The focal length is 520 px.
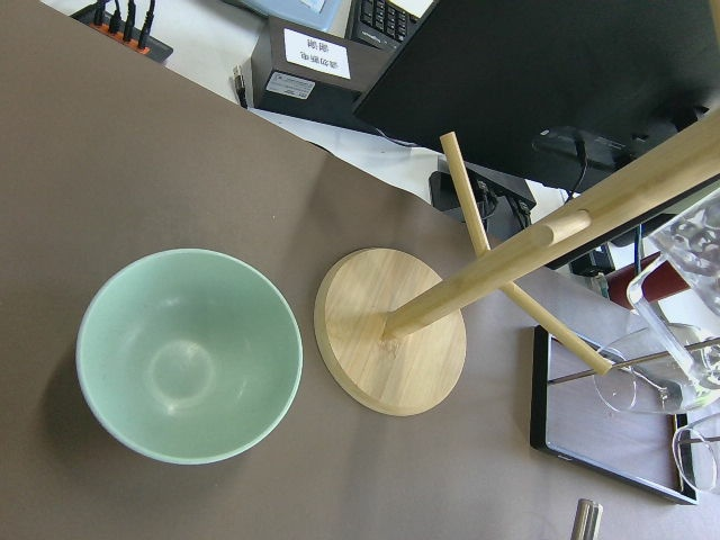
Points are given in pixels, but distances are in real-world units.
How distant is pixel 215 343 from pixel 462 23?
0.302 m

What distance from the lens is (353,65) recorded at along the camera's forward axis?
2.055 feet

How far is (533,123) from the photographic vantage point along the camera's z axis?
50.2 cm

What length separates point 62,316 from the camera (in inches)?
13.44

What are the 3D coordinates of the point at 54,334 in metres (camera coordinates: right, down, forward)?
(-0.198, 0.043, 0.335)

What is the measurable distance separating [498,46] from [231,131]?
237 mm

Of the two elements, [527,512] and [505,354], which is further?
[505,354]

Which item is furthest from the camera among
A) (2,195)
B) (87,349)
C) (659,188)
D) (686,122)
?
(686,122)

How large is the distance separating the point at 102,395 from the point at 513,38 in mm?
385

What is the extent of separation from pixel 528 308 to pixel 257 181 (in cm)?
25.3

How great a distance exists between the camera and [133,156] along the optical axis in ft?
1.343

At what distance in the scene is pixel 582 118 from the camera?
0.495m

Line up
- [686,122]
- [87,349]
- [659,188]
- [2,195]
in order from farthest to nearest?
1. [686,122]
2. [2,195]
3. [87,349]
4. [659,188]

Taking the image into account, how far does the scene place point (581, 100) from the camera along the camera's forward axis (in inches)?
18.61

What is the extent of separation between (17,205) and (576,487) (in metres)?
0.522

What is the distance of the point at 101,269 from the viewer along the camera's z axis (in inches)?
14.38

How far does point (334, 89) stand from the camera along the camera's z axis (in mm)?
606

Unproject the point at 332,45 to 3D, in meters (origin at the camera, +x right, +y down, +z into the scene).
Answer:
(-0.035, -0.267, 0.622)

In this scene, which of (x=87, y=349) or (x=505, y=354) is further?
(x=505, y=354)

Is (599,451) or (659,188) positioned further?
(599,451)

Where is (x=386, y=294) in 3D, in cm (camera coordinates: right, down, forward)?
(2.2, 2.3, 45.9)

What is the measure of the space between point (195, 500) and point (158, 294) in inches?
5.35

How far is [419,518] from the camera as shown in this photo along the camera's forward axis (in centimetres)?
40.4
